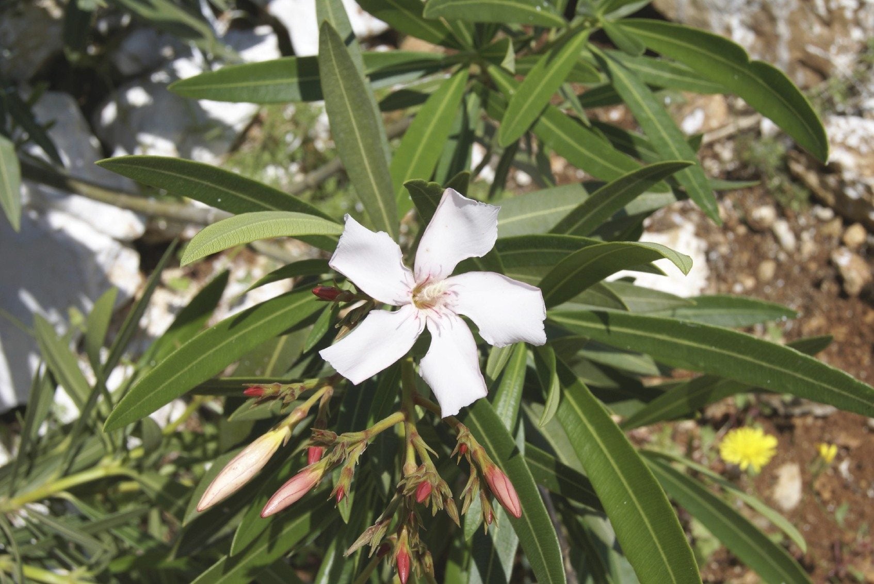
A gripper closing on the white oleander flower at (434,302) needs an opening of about 46 millimetres.
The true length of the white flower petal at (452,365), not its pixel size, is 20 millimetres.
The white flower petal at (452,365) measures 12 millimetres across.
